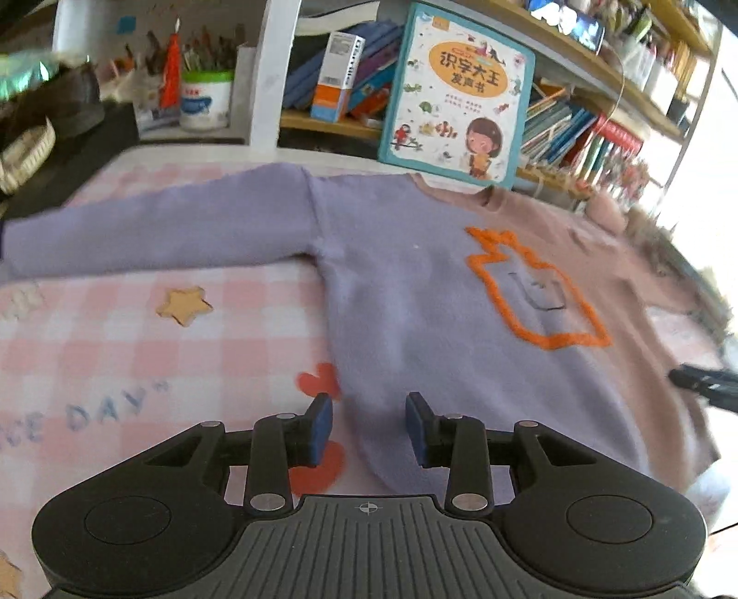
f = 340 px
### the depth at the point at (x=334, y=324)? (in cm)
21.3 cm

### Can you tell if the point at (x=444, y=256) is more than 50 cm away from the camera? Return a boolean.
False

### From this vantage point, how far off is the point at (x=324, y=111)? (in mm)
446 mm

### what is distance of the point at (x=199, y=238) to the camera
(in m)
0.247 m

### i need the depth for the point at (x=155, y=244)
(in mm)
230 mm

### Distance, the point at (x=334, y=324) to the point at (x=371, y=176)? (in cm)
24.7 cm

